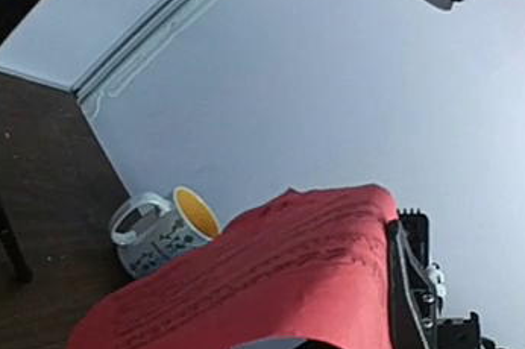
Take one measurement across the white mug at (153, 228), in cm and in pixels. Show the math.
Physical size: about 13.7 cm
Edges: (115, 249), (204, 202)
Size in the image = sqrt((204 - 115)^2 + (249 - 202)^2) = 101 px
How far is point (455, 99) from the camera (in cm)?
74.1
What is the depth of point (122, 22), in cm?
80.9
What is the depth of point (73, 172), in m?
0.68
